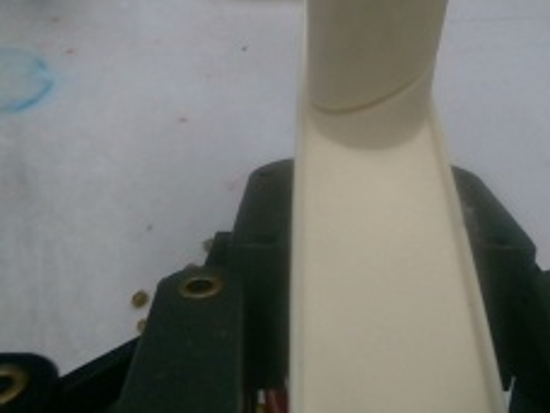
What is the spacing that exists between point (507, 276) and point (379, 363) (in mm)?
25

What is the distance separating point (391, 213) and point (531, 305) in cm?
2.6

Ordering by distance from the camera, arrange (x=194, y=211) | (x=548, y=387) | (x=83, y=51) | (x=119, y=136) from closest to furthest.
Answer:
(x=548, y=387), (x=194, y=211), (x=119, y=136), (x=83, y=51)

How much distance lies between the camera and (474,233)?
8.3cm

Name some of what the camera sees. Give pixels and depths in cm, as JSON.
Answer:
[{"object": "brush", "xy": [375, 264], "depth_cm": 8.0}]

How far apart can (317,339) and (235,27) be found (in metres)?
0.24

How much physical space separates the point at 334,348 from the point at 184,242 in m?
0.13

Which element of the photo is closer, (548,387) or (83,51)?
(548,387)

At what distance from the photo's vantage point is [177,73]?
0.26 meters

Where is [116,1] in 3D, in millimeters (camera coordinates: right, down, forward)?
(-86, -112, 290)

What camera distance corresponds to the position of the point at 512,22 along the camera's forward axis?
31.9 cm

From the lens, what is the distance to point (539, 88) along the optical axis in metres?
0.28

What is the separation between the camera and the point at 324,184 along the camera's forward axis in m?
0.09

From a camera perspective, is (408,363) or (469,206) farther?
(469,206)

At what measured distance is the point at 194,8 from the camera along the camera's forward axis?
292mm

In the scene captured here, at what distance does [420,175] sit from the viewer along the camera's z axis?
9.2 centimetres

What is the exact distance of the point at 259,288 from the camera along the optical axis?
0.08 m

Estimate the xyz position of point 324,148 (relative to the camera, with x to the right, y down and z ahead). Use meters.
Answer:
(0.009, -0.011, 0.097)
